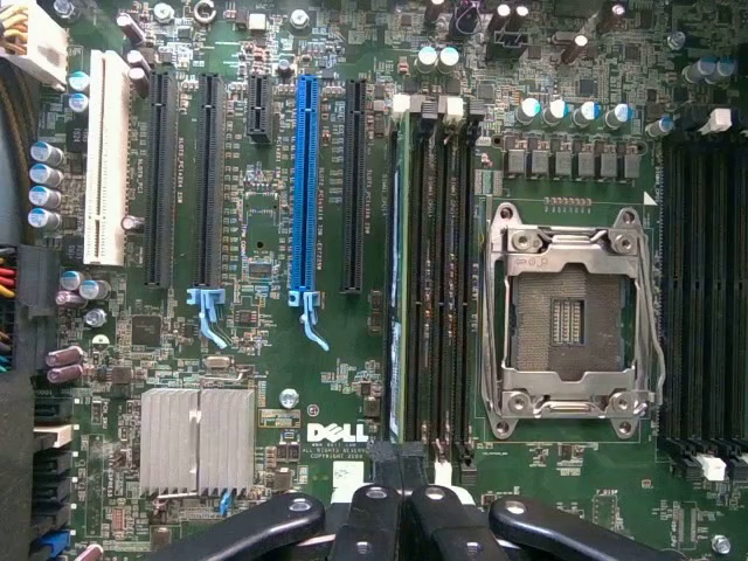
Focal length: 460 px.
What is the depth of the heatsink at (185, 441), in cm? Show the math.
Physical span ~ 4.5 cm
Edges: (140, 441), (254, 442)
Apparent span = sqrt((254 - 140)**2 + (442 - 441)**2) = 114 px
Depth = focal length * physical span / apparent span = 460 * 4.5 / 114 = 18.2 cm
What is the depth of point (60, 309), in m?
0.19
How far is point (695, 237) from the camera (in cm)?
20.6
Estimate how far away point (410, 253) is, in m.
0.20
